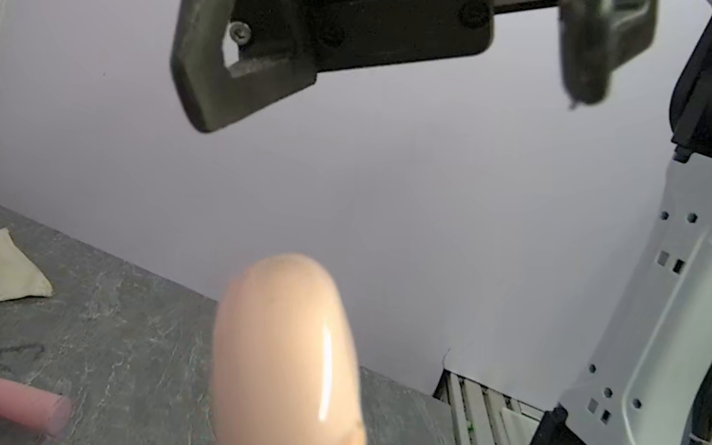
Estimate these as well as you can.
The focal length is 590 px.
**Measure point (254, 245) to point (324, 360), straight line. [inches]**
28.2 inches

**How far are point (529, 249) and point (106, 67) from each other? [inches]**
22.8 inches

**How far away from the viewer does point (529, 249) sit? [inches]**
30.4 inches

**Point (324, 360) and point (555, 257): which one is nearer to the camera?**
point (324, 360)

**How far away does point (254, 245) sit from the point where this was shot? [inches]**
30.9 inches

